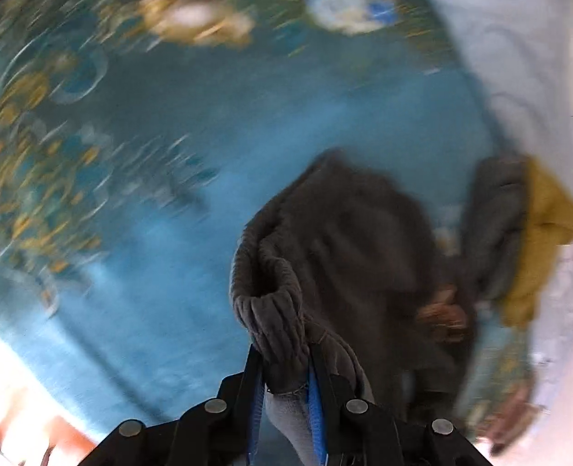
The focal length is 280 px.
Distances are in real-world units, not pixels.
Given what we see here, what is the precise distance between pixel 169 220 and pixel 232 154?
0.259ft

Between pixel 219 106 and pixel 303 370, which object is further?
pixel 219 106

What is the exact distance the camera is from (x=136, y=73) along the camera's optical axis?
202mm

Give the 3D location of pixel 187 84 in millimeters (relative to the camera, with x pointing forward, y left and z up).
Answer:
(222, 87, 139)

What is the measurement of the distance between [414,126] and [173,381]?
0.40m

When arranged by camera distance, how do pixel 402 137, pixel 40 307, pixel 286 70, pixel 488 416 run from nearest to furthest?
pixel 40 307 < pixel 286 70 < pixel 402 137 < pixel 488 416

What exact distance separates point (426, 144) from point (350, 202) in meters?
0.17

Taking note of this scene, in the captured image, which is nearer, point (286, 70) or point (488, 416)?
point (286, 70)

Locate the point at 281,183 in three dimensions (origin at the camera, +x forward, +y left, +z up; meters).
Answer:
(0.258, 0.004, 0.046)

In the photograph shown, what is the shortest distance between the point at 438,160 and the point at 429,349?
246 millimetres

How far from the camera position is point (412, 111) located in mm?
313

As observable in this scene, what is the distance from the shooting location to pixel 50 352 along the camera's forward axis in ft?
0.59

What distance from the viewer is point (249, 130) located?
0.803 ft

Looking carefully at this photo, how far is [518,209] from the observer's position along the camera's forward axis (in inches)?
11.74

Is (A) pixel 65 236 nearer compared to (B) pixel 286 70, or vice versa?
(A) pixel 65 236

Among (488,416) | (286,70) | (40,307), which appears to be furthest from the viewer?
(488,416)

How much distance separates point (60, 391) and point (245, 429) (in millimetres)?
264

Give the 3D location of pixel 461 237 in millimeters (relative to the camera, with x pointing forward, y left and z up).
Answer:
(353, -252, 2)

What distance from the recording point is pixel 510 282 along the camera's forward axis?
1.104 ft

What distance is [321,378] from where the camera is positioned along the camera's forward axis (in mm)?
84

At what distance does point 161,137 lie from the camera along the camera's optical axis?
0.22m

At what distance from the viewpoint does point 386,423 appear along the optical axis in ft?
0.20

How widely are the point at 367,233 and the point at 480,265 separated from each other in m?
0.23
